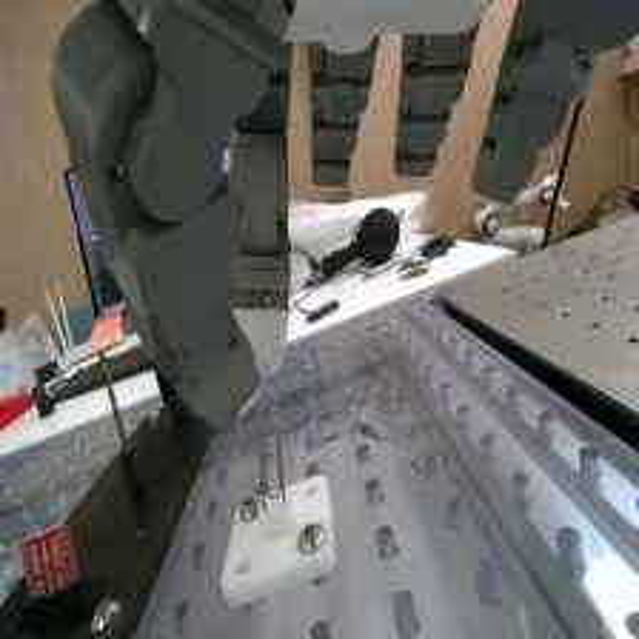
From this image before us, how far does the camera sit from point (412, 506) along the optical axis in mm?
144

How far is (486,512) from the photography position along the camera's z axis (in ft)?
0.429

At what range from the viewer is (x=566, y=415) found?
0.519ft

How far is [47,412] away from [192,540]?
0.777m

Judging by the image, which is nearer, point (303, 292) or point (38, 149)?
point (303, 292)

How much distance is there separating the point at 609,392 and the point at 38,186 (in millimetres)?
3318

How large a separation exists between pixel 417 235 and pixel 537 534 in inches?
40.16

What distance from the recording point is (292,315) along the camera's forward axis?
0.793 metres

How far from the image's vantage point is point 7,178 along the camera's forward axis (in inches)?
104.08

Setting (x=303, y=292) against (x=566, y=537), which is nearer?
(x=566, y=537)

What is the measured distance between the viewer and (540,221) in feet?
8.997

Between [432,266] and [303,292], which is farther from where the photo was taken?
[303,292]

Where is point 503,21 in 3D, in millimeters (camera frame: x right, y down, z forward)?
(1160, -1445, 2501)

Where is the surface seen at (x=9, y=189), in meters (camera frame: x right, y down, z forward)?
(-2.146, -0.663, 2.652)

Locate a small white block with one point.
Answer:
(280, 560)

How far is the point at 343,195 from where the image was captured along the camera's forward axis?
8.719ft

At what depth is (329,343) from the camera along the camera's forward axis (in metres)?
0.339

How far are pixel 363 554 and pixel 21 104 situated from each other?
133.80 inches
